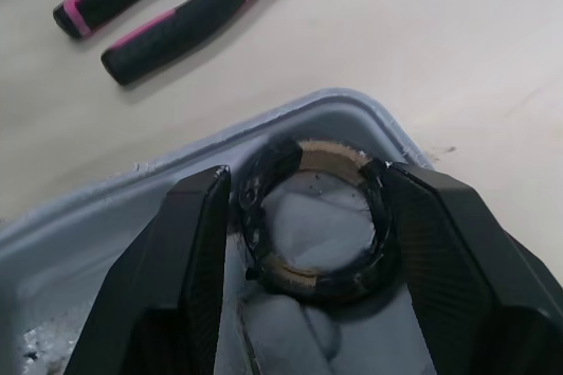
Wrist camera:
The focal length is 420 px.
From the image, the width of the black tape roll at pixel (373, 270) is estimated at 38 mm.
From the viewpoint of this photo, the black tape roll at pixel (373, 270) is 99 mm away.
